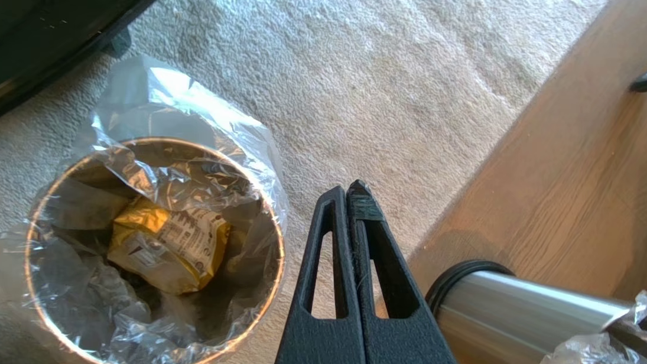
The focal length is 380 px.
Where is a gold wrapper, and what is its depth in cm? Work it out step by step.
Pixel: (168, 244)
Edges: (112, 236), (222, 258)
Size in pixels = √((222 - 112)² + (258 - 236)²) = 112 px
Real size ≈ 13.5 cm
Depth = focal length · real size / size in pixels = 380 · 13.5 / 112 = 45.8 cm
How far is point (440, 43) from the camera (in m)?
0.698
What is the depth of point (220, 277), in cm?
48.8
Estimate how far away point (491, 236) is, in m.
0.738
